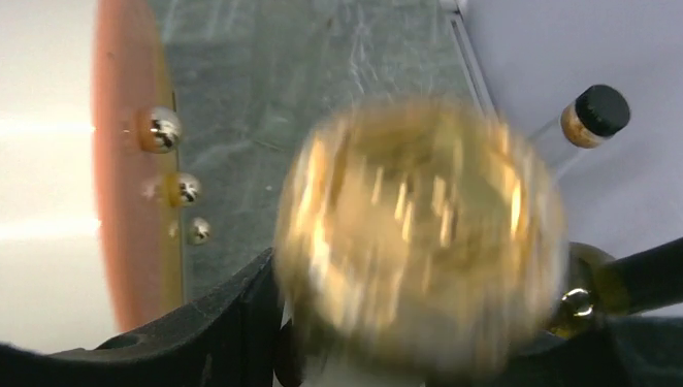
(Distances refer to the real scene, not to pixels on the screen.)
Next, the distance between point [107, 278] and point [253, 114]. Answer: approx 32.9 centimetres
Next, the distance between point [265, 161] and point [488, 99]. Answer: approx 30.3 centimetres
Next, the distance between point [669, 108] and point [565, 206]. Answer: approx 15.2 centimetres
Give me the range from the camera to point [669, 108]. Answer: Maybe 36.4 centimetres.
